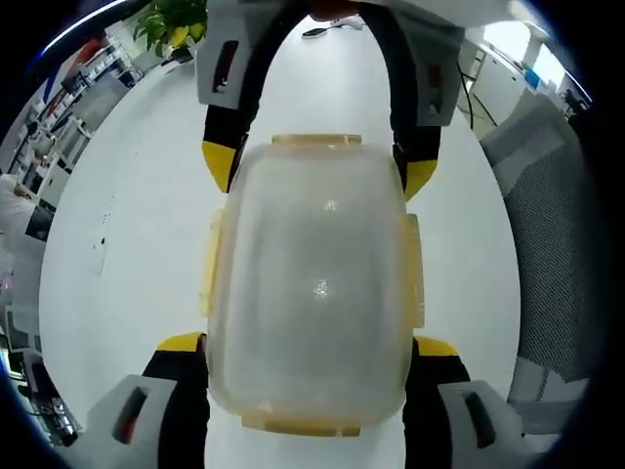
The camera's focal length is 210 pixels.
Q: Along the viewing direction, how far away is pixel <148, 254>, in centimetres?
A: It's roughly 18.6 centimetres from the lens.
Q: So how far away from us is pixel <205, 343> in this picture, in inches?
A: Pixel <205, 343> sits about 3.7 inches away.
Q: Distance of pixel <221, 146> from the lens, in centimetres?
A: 9.0 centimetres.
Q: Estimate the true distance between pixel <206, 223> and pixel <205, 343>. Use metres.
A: About 0.133 metres apart.
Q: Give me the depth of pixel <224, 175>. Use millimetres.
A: Roughly 107 millimetres from the viewpoint.
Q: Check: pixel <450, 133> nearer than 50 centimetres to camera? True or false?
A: true
